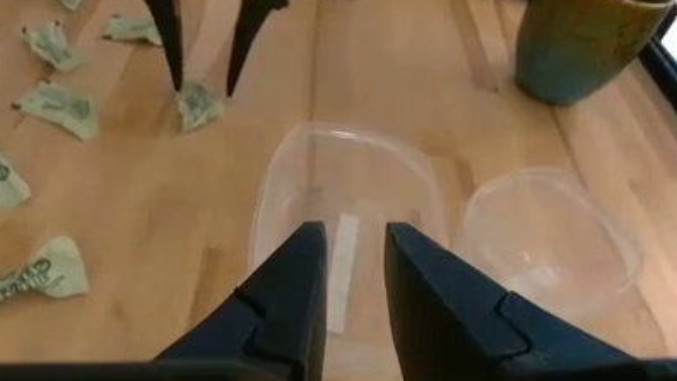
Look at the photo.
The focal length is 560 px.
<question>If I drew a straight line from the narrow slit near (344, 274) to the spot at pixel (122, 344), how long would it be? Measure in millimeters.</question>
<answer>About 122 mm.</answer>
<question>Does the camera see the spot at pixel (544, 125) from a shorter distance than the narrow slit near (344, 274)?</question>
<answer>Nope.</answer>
<question>How much deeper does the spot at pixel (53, 118) sit in the image than the spot at pixel (513, 328)? Measure in millimeters.</question>
<answer>About 278 mm.</answer>
<question>Check if the spot at pixel (122, 344) is closer to camera than the spot at pixel (185, 149).</question>
<answer>Yep.</answer>
<question>What is the depth value of the spot at pixel (590, 82)? Measure in millimeters.</question>
<answer>About 463 mm.</answer>
<question>Tell me the distance from the viewpoint to the spot at pixel (286, 352). Measure in millimeters.</question>
<answer>About 62 mm.</answer>
<question>Checking: how far is the spot at pixel (590, 82) from the spot at pixel (53, 118)? Measure in millimeters.</question>
<answer>About 409 mm.</answer>
<question>Checking: how far is the spot at pixel (185, 149) from the spot at pixel (544, 125)? Measure in millimeters.</question>
<answer>About 294 mm.</answer>
